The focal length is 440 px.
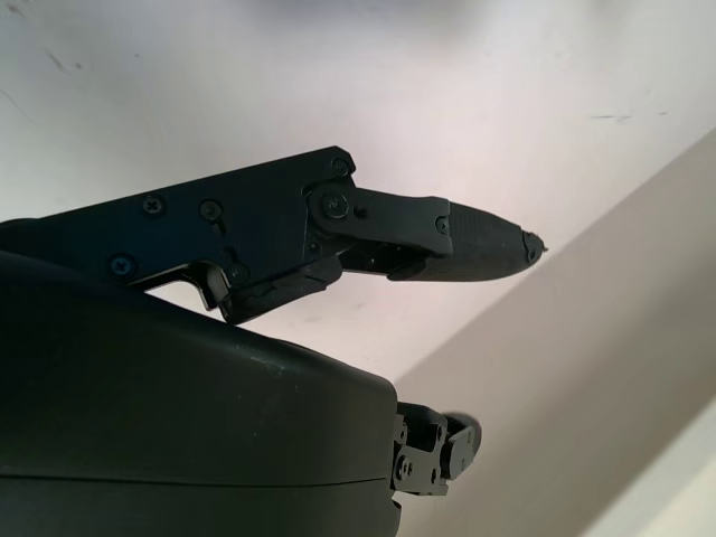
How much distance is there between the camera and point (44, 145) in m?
0.202

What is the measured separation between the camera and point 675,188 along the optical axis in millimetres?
710

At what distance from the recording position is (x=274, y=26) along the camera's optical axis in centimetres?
23.6

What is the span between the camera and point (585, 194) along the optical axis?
0.600m

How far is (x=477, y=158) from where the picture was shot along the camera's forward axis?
16.21 inches

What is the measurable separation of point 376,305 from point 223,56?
0.291 metres

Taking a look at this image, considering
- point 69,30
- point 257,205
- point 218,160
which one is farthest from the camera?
point 218,160

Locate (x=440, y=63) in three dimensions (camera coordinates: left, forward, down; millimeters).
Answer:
(-53, 321, -151)

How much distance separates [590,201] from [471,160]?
1.023 ft

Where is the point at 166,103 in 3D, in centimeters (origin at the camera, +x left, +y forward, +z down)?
(10.3, 22.4, -8.5)

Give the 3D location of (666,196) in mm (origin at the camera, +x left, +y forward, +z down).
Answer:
(-484, 706, -119)

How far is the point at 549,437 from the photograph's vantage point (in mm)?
619

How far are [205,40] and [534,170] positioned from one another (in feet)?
1.233

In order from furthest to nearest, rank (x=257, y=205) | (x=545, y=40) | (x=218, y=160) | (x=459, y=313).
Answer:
(x=459, y=313)
(x=545, y=40)
(x=218, y=160)
(x=257, y=205)

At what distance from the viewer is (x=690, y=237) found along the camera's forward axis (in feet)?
2.279

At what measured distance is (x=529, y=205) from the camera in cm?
52.4

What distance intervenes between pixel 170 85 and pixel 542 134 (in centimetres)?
36.8

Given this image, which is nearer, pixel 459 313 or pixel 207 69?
pixel 207 69

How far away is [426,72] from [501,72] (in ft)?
0.282

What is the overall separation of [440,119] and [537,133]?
15.0 cm

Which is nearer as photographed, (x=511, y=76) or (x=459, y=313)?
(x=511, y=76)

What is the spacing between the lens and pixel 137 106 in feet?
0.711

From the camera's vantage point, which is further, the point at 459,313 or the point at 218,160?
the point at 459,313
